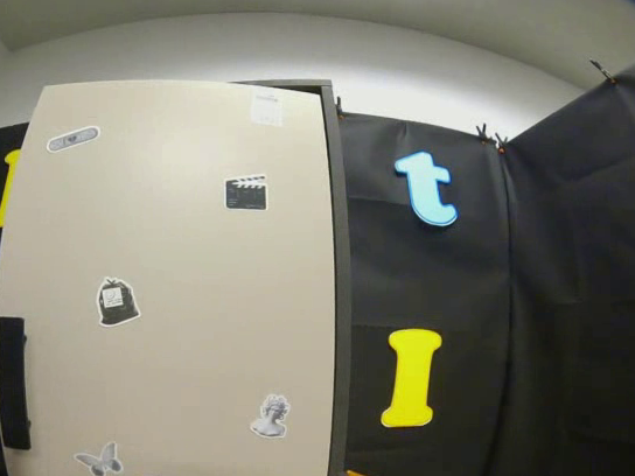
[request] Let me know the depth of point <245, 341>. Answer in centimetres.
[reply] about 32.4 centimeters
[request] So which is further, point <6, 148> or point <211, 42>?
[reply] point <211, 42>
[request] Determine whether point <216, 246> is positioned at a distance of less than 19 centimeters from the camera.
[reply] no
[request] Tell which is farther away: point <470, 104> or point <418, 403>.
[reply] point <470, 104>
